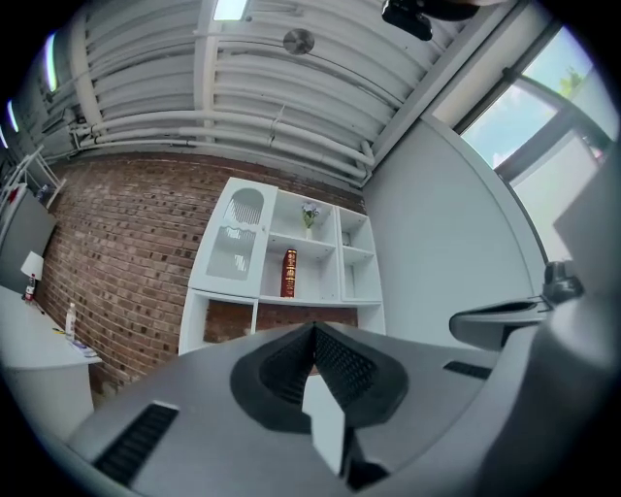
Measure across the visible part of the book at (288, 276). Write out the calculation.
Real size ≈ 25.3 cm
Endpoints: (287, 297), (290, 250)
Size in the image = √((290 − 287)² + (297 − 250)²) = 47 px
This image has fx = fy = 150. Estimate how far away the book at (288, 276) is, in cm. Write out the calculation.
Depth = focal length × real size ÷ size in the image = 150 × 25.3 ÷ 47 = 80.7 cm
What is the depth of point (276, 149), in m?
1.162
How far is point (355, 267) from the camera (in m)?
1.073
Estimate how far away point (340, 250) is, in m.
0.826
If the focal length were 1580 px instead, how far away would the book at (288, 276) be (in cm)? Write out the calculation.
Depth = focal length × real size ÷ size in the image = 1580 × 25.3 ÷ 47 = 850.5 cm
